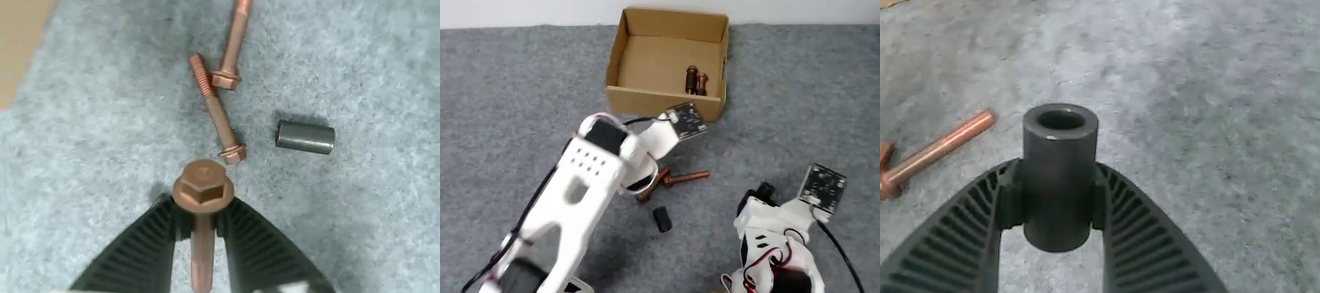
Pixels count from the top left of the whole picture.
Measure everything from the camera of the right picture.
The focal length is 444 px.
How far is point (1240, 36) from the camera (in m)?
0.228
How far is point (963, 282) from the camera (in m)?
0.084
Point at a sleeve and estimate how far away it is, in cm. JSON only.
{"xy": [1059, 159], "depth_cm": 11.1}
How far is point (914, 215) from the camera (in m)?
0.238
